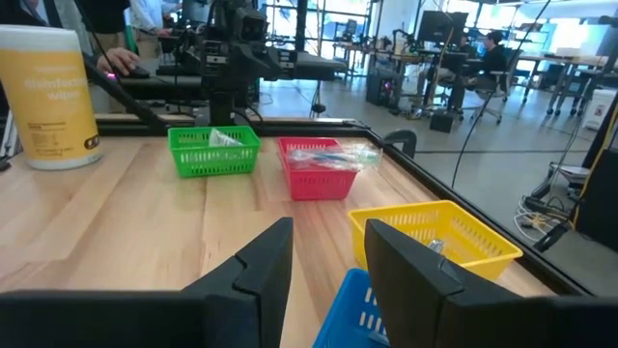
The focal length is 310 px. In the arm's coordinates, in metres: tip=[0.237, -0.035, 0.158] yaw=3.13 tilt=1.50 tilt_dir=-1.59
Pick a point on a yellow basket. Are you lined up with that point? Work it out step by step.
Yellow basket: at (432, 220)
Spot straight below the gripper: below the picture
Offset right in the picture ≈ 0.163 m
Offset up in the picture ≈ 0.250 m
Picture right, in the arm's axes = (cos(yaw), sin(yaw)) = (cos(3.13), sin(3.13)) = (-1.000, 0.012)
Picture up, in the arm's axes = (-sin(yaw), cos(yaw)) = (-0.012, -1.000)
Move = offset right · picture right + offset up · picture up = 0.163 · (-1.000, 0.012) + 0.250 · (-0.012, -1.000) = (-0.166, -0.248) m
Target = tip + move = (0.237, -0.035) + (-0.166, -0.248) = (0.071, -0.283) m
Length of the move = √((-0.166)² + (-0.248)²) = 0.298 m
Lined up (within 0.02 m)? 0.298 ≥ 0.02, so no
